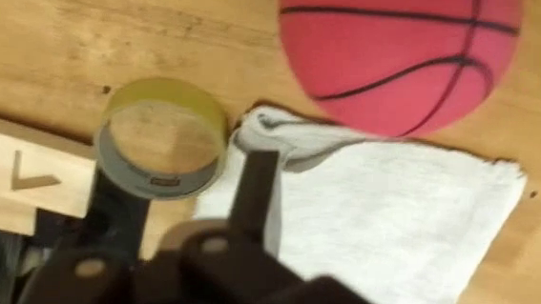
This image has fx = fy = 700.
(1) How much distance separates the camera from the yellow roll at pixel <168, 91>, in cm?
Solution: 43.8 centimetres.
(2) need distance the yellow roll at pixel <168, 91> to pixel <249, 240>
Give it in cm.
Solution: 32.8 centimetres.
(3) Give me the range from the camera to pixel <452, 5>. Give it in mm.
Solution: 275 millimetres.
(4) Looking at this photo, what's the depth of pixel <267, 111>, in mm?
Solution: 447 millimetres.
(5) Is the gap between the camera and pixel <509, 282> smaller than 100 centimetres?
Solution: Yes.
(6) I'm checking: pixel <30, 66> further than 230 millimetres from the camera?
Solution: Yes.
